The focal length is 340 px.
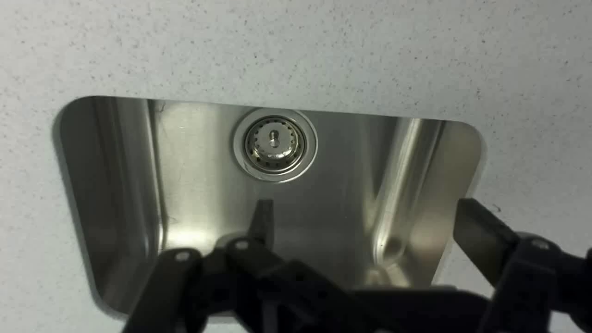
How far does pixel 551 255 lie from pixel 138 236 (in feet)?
1.594

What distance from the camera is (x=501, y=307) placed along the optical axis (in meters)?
0.078

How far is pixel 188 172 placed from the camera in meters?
0.476

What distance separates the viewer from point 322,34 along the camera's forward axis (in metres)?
0.256

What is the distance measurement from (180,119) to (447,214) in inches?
13.62

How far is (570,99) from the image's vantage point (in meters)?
0.297

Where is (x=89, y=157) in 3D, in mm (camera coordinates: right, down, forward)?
(-217, -11, 355)

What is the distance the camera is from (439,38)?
26.3 cm

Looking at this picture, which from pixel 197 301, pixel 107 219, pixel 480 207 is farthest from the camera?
pixel 107 219

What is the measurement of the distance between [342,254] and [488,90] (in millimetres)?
339

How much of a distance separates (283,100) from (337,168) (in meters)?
0.234

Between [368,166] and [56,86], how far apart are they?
37.5 cm

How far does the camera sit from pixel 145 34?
24.7 cm

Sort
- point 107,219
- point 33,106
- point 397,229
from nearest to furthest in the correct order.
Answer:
point 33,106, point 107,219, point 397,229

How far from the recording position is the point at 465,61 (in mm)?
274

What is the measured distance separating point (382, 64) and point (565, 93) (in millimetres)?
167

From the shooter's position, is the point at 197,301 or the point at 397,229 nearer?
the point at 197,301

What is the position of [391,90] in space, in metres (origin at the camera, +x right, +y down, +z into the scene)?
(0.078, -0.064, 0.280)

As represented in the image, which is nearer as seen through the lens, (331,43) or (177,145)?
(331,43)

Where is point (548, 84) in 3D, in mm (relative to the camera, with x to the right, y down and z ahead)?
(213, -70, 288)

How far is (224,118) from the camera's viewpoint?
1.479 ft

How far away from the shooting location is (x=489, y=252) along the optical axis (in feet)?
0.429

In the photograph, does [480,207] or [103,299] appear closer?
[480,207]
